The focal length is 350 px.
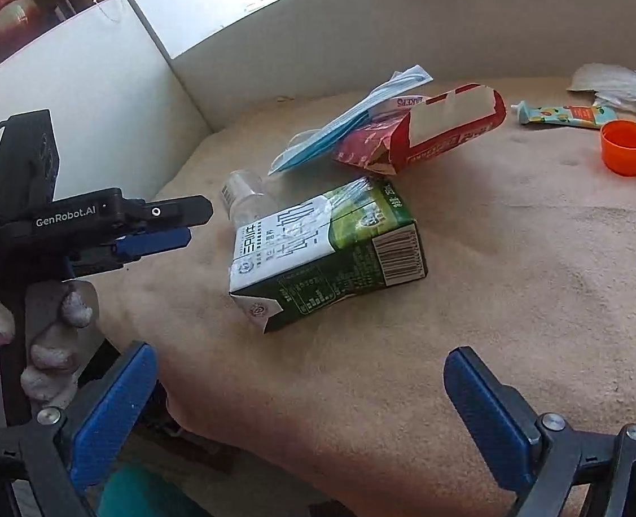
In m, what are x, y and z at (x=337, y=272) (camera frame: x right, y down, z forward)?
(0.011, 0.008, 0.195)

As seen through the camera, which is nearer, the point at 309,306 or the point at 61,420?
the point at 61,420

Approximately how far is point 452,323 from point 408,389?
0.04 meters

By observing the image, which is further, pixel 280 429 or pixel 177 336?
pixel 177 336

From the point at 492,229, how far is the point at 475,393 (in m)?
0.14

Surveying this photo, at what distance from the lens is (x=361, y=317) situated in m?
0.20

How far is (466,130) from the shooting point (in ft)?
0.62

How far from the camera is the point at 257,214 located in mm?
285

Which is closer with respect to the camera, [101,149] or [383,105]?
[383,105]

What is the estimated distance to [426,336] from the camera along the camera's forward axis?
17.6cm

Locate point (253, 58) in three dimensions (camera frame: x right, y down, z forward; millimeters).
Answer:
(-113, -360, 548)

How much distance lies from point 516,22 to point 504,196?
291 mm

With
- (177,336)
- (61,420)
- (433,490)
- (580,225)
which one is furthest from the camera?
(177,336)

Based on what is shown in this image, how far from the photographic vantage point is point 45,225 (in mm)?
135

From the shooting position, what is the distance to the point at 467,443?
0.432ft

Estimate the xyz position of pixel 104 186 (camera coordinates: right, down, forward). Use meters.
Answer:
(-0.409, -0.135, 0.567)

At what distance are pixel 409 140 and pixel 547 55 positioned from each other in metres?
0.33

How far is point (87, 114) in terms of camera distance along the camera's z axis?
0.52 metres

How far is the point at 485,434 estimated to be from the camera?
7.9 cm

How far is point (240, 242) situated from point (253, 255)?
0.062 ft

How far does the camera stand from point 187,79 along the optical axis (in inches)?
25.73

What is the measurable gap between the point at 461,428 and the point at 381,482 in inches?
1.86

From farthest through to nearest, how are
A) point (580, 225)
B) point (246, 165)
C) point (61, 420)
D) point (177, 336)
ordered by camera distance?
point (246, 165) > point (177, 336) > point (580, 225) > point (61, 420)
